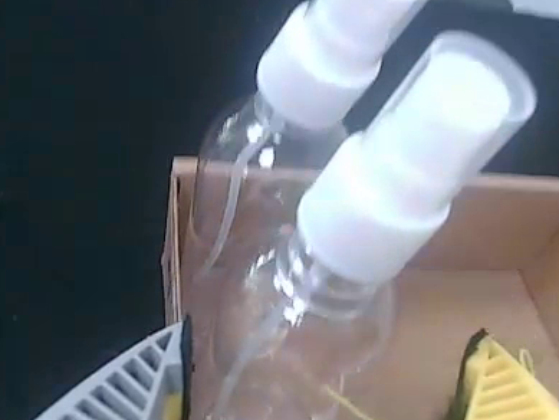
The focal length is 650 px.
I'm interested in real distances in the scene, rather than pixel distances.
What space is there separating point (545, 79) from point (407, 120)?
33.1cm

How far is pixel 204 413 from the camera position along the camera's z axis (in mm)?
206

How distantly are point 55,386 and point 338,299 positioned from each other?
0.12m

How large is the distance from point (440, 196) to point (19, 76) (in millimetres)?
248

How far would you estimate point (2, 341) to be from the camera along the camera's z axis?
0.703 ft

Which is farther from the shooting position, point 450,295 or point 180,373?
point 450,295

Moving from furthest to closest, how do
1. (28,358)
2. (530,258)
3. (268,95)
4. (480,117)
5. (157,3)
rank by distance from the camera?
(157,3) > (530,258) > (28,358) > (268,95) > (480,117)

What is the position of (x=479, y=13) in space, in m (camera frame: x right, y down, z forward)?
(0.129, -0.126, 0.433)

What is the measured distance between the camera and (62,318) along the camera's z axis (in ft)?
0.73

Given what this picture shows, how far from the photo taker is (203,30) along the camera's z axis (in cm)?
35.2

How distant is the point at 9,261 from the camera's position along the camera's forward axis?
0.23 meters

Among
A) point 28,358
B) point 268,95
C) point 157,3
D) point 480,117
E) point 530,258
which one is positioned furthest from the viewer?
point 157,3

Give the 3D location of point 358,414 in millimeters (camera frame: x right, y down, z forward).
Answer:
(27, 71, 225)

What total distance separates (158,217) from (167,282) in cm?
4.5

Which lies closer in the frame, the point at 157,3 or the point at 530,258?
the point at 530,258

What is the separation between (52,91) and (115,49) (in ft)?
0.15

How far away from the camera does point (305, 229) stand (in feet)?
0.40

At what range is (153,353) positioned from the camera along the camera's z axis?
0.12m

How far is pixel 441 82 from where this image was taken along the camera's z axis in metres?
0.10

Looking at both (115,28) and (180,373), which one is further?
(115,28)

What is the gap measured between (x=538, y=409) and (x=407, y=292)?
0.526 feet

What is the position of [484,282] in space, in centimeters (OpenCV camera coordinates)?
(8.6, 3.1, 27.6)

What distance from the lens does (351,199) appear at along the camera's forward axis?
110 millimetres
